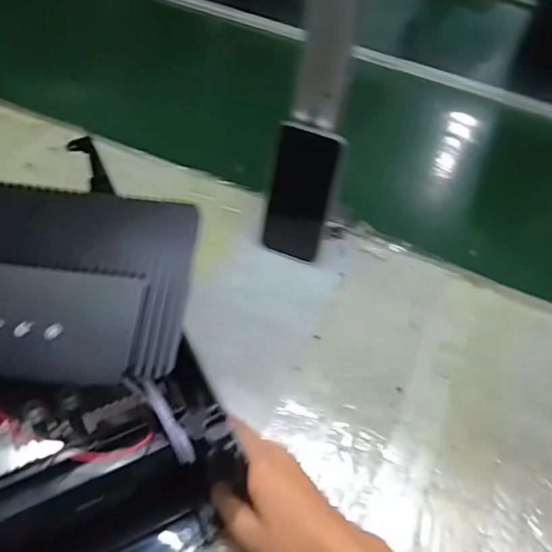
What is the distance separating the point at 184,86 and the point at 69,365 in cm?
98.9

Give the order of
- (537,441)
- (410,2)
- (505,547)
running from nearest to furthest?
(505,547), (537,441), (410,2)

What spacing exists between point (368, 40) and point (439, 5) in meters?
0.18

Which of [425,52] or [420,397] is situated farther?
[425,52]

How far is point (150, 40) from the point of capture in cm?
118.1

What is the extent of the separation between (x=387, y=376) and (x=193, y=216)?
254 mm

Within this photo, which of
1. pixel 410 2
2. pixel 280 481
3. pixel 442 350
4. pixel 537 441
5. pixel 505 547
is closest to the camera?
pixel 280 481

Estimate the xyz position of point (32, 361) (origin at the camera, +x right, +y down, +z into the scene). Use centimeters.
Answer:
(-15.1, 5.3, 33.9)

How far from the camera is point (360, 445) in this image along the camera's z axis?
48.2 cm

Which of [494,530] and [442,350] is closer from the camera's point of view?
[494,530]

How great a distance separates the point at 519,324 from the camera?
56.9 centimetres

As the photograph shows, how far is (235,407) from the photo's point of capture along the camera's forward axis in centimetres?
49.2

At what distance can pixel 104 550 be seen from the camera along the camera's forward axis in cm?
40.6

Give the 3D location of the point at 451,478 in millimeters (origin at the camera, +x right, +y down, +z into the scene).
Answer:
(152, 176, 459)

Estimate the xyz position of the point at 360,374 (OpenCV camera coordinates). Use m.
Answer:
(0.082, 0.096, 0.524)

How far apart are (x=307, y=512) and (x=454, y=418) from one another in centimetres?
19.6

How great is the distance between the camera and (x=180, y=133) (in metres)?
1.25

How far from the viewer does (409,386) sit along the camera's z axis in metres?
0.52

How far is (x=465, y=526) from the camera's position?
43.3 centimetres

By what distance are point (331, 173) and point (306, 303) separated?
0.14m

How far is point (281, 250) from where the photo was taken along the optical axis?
1.983 feet

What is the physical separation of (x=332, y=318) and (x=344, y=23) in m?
0.28
